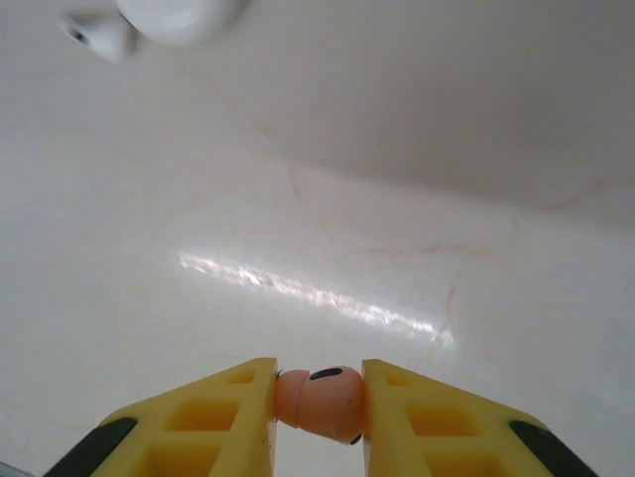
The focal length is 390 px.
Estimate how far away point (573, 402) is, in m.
0.156
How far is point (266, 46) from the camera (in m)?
0.143
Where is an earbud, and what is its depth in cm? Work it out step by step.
Position in the image: (322, 402)
Endpoints: (319, 371), (319, 434)
Apparent size = 434 - 371 = 63 px
True size ≈ 1.3 cm
Distance = focal length × true size / apparent size = 390 × 1.3 / 63 = 8.0 cm
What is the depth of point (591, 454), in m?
0.160
